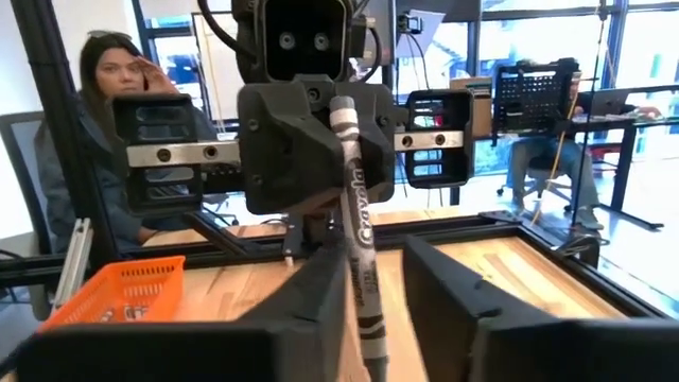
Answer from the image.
Robot, how far forward along the gripper's axis is the grey crayon @ 343,109 from your fingertips, in cm? -> 2.9 cm.
How far must the end effector travel sideways and vertically to aim directly at the grey crayon @ 343,109, in cm? -> Left: 1.2 cm, up: 4.0 cm.
